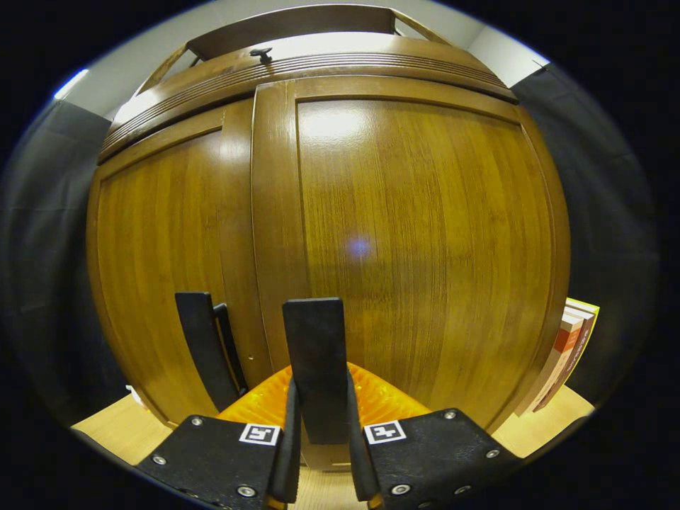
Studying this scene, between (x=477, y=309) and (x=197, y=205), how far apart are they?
26.9 centimetres

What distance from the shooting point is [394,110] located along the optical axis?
0.157 meters

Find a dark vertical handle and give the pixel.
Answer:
[207,348]

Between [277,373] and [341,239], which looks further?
[341,239]

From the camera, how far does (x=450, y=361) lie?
173 millimetres

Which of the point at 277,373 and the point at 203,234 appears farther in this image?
the point at 203,234

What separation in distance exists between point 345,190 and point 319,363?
0.135 m

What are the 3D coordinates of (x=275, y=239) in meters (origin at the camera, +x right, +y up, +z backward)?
(-0.047, 0.013, -0.159)

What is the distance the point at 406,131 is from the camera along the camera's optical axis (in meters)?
0.159

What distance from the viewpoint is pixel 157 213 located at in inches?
6.73

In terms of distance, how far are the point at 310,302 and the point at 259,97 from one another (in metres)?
0.205

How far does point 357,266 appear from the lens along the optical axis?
170 mm

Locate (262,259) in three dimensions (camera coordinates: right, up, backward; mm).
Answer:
(-57, -4, -160)

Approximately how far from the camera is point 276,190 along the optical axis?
15.7cm

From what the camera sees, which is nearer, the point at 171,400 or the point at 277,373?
the point at 277,373

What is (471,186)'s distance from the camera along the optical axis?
0.162 metres

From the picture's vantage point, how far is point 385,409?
81 mm

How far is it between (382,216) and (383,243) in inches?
0.90
